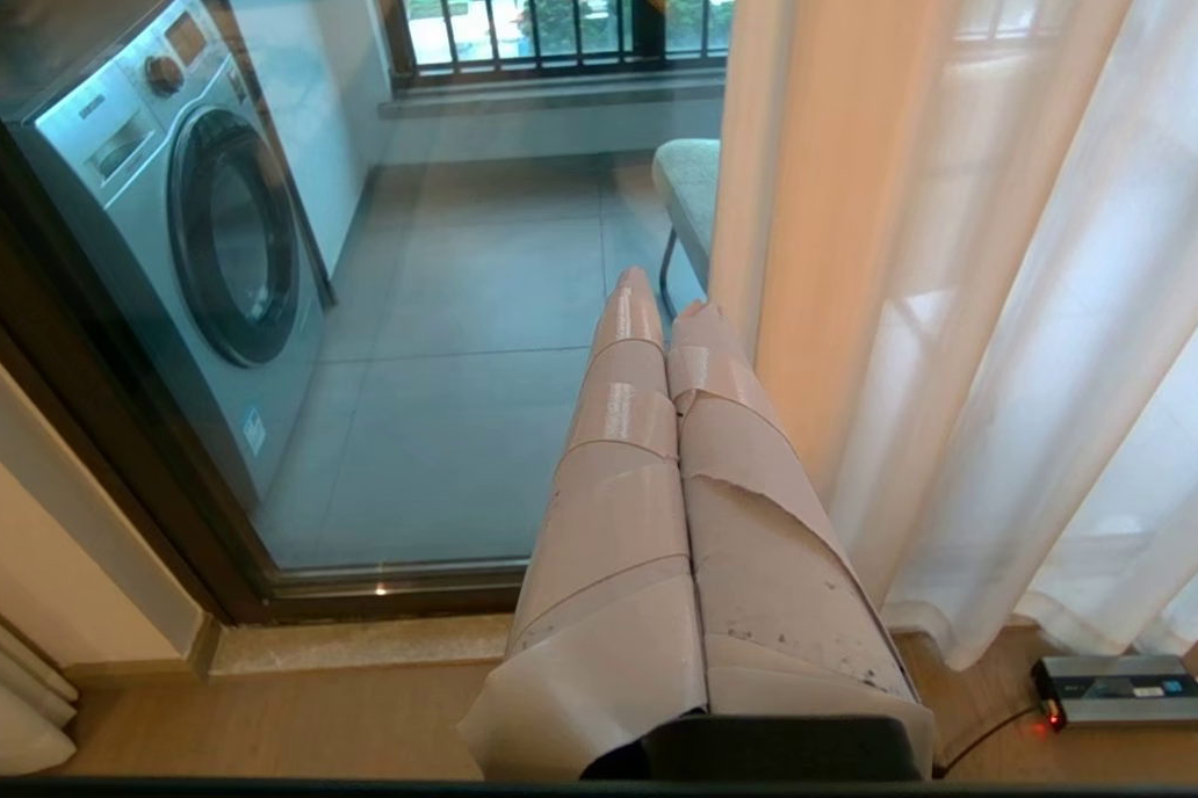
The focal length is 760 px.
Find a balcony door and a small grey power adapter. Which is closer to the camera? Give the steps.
Balcony door: at (459, 346), depth ≈ 94.4 cm
Small grey power adapter: at (1120, 693), depth ≈ 116.4 cm
Depths: 94.4 < 116.4
Closer to the camera: balcony door
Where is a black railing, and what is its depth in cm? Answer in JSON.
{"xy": [553, 14], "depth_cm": 65.9}
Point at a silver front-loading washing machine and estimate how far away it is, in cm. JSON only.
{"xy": [192, 218], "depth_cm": 81.2}
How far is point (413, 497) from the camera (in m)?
1.169
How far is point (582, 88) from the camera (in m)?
0.708
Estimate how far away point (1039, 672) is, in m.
1.209
